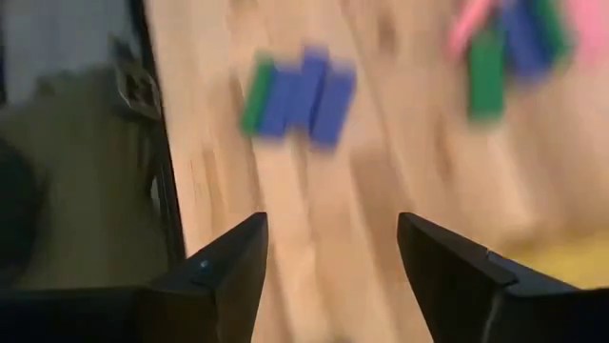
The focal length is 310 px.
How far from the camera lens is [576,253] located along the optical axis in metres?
0.232

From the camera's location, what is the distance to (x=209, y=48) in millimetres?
327

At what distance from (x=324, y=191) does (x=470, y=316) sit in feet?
0.712

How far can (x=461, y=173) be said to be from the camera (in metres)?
0.257

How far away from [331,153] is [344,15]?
0.133 meters

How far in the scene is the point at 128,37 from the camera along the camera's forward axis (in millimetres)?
339

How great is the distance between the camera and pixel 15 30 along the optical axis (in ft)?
1.327

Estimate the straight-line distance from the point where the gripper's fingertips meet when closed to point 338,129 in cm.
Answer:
17.2

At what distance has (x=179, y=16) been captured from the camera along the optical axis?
0.340 metres

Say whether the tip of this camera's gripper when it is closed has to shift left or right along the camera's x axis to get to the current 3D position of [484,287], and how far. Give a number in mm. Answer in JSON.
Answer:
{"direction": "right", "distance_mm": 25}

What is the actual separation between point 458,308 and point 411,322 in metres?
0.211

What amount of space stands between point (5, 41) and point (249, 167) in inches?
15.44

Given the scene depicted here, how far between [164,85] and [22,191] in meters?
0.226

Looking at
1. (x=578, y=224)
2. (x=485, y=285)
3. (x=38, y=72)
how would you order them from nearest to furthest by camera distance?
(x=485, y=285)
(x=578, y=224)
(x=38, y=72)

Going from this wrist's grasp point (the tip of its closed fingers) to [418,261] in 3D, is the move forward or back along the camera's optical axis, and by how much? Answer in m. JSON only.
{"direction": "back", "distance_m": 0.018}

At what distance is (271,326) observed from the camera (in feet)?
0.936

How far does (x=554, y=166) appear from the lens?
9.47 inches

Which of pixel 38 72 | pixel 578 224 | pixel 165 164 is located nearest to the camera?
pixel 578 224

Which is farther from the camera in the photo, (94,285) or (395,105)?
(94,285)

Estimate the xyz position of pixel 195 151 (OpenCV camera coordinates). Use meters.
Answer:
(-0.120, -0.021, 0.321)

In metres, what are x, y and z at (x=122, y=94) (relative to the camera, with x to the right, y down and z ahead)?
(-0.175, -0.071, 0.284)

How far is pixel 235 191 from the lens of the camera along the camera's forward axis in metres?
0.306

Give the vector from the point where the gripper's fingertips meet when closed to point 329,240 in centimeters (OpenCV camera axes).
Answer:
(0.6, 4.3, 17.0)

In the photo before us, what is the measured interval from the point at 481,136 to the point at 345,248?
0.148m

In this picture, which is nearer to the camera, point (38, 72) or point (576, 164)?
point (576, 164)

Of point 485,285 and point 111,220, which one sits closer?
point 485,285

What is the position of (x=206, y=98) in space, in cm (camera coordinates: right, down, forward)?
(-11.0, -7.6, 32.3)
